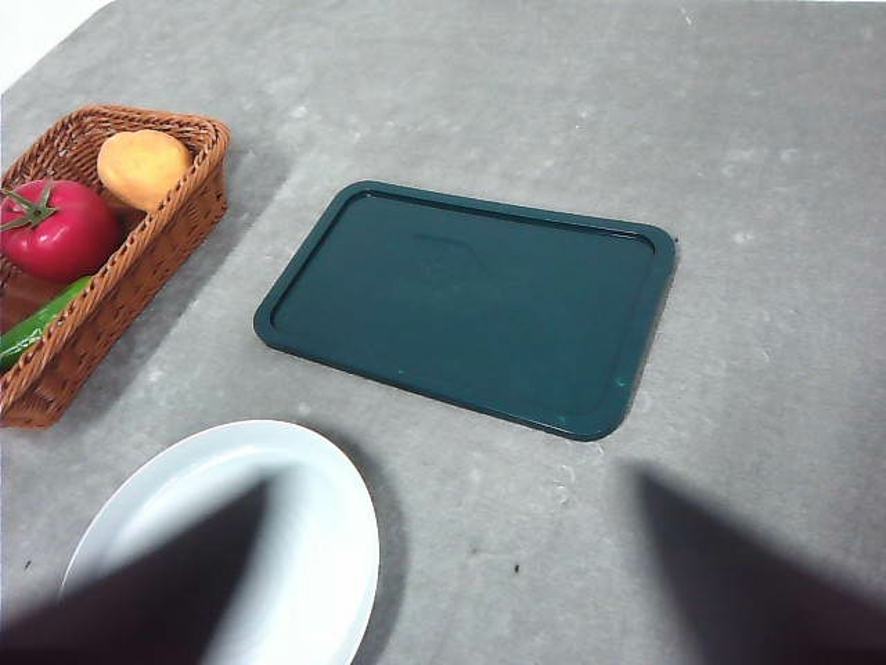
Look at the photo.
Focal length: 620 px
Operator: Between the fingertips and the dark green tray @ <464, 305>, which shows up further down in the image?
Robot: In the image, the fingertips appear further down.
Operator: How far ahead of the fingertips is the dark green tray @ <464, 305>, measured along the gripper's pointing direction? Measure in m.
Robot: It's 0.295 m.
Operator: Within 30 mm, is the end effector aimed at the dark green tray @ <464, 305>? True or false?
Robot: False
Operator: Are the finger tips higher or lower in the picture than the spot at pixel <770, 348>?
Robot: The finger tips are lower in the picture.
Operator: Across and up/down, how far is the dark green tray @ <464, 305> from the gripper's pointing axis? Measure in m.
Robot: It's 0.007 m right and 0.065 m down.
